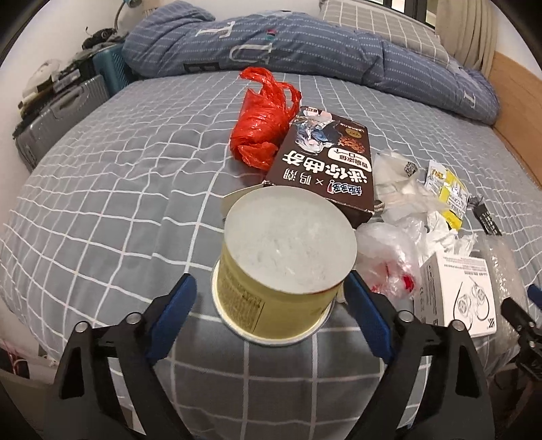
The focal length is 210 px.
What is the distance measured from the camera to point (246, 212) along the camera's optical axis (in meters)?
0.099

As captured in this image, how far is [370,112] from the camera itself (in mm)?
390

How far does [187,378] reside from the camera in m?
0.100

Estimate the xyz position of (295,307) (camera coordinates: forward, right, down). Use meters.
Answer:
(0.085, 0.012, 0.037)

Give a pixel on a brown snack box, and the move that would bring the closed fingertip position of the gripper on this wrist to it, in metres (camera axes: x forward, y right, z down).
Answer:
(325, 169), offset (0.035, 0.047, -0.079)

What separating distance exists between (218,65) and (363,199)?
0.762 m

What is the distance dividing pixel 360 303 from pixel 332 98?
0.494 meters

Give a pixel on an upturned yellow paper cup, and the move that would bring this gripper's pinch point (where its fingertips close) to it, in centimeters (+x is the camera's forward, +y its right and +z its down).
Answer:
(285, 271), offset (-4.8, 0.7, -1.5)

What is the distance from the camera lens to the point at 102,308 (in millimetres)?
126

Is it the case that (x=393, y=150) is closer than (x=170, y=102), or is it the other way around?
(x=393, y=150)

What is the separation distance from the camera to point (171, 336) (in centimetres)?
7.4

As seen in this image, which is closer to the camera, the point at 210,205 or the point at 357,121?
the point at 210,205

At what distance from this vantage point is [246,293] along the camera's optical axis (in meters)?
0.088

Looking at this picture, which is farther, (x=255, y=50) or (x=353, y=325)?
(x=255, y=50)

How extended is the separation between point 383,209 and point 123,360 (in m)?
0.213

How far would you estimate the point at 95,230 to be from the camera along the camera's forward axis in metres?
0.168

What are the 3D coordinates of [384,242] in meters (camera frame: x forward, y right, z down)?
(0.116, 0.072, 0.013)

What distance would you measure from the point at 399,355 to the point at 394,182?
18.5 centimetres

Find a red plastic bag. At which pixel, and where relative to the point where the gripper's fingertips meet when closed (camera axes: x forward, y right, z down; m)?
(261,118), offset (0.067, -0.008, -0.142)

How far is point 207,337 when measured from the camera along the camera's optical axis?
11.8cm
